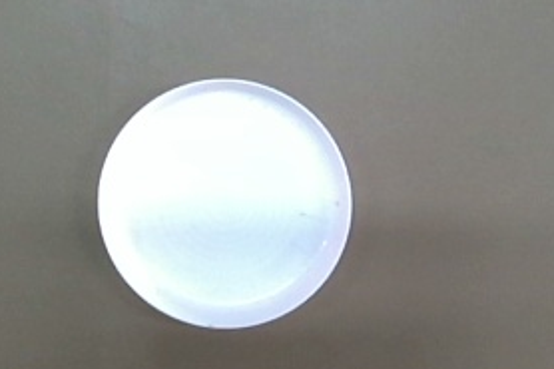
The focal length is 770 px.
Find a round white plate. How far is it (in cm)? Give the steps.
Location: (224, 188)
Edges: (98, 204), (349, 204)
Apparent size = 349 - 98 = 251 px
Actual size ≈ 18.5 cm
Depth = focal length · actual size / apparent size = 770 · 18.5 / 251 = 56.8 cm
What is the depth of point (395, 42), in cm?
56.4
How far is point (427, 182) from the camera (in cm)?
58.7
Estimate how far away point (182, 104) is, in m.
0.561
